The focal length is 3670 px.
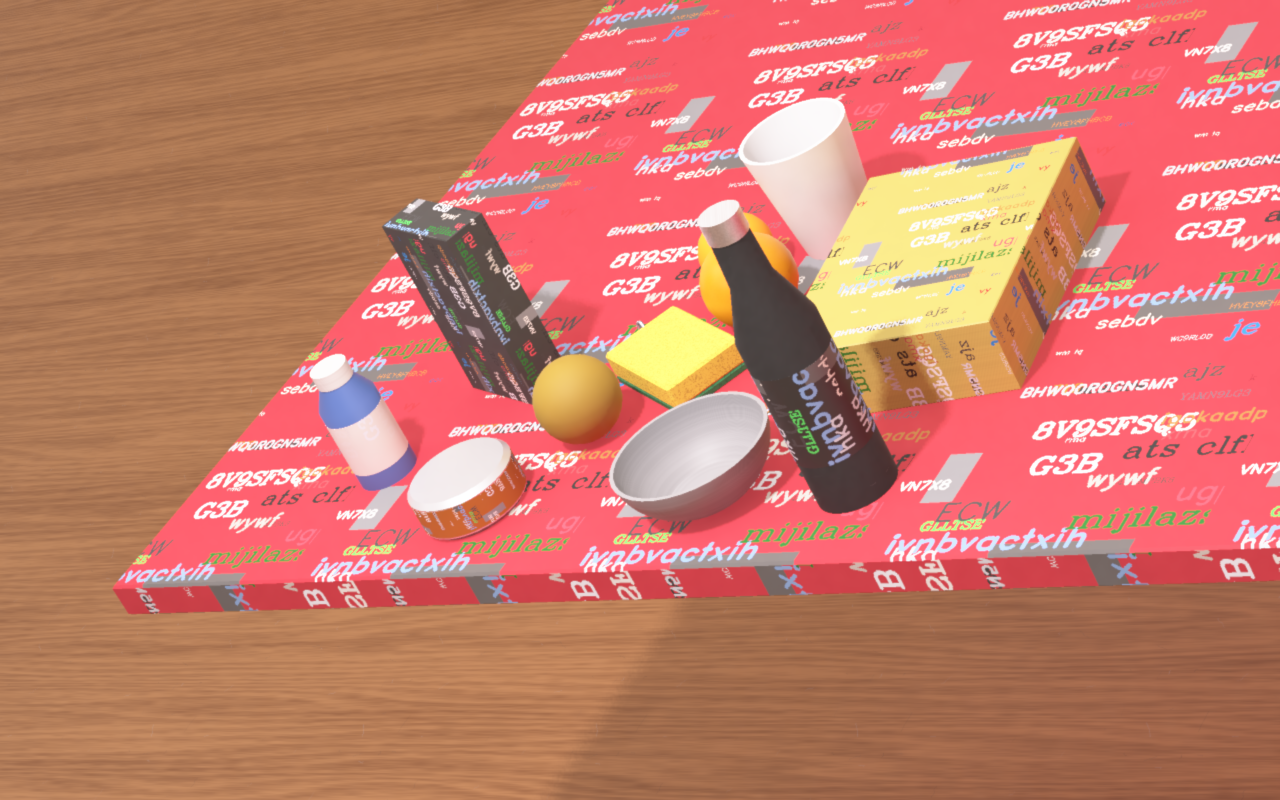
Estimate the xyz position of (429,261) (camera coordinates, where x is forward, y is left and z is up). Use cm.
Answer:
(278.3, 16.0, 10.5)

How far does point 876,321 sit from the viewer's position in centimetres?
255.7

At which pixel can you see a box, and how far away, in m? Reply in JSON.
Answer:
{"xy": [473, 296], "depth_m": 2.763}

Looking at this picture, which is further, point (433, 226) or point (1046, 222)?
point (433, 226)

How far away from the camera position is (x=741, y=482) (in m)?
2.527

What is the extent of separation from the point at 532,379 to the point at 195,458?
1.871 metres

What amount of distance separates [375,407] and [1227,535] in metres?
0.770

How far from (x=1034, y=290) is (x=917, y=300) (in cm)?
8.2

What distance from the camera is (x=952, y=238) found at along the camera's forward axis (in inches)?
102.63

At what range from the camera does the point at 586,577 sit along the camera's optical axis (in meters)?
2.582

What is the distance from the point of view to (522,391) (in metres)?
2.811

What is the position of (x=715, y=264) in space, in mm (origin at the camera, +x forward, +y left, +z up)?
(2725, -56, 101)

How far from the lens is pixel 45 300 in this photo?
5245 mm

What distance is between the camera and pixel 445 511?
267.5cm

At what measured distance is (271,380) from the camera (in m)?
4.696

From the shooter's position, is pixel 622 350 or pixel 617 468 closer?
pixel 617 468

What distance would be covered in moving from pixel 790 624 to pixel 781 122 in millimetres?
987
